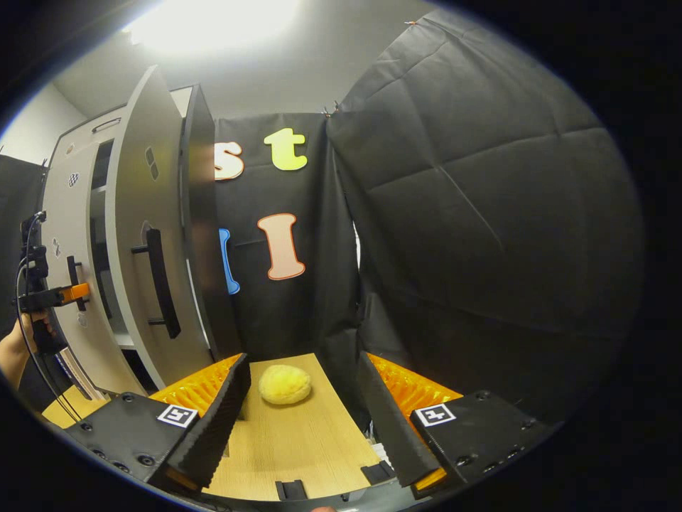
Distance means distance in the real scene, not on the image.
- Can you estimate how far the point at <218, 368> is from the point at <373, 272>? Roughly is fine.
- 33 inches
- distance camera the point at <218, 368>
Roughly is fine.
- 4 inches
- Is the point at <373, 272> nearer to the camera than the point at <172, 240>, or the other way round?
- the point at <172, 240>
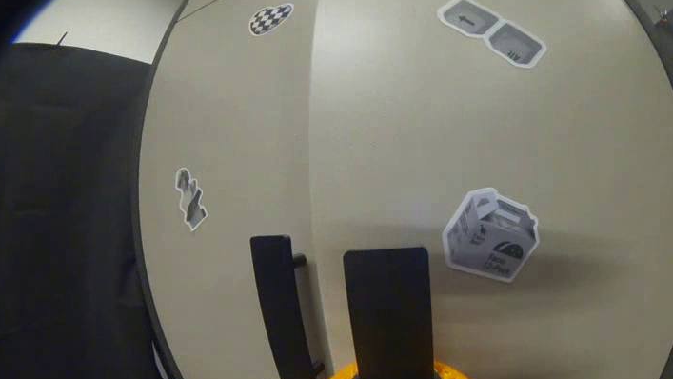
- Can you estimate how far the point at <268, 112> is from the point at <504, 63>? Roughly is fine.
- 6 inches
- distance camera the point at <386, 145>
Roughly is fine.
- 6 inches
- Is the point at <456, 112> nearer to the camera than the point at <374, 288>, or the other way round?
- the point at <374, 288>
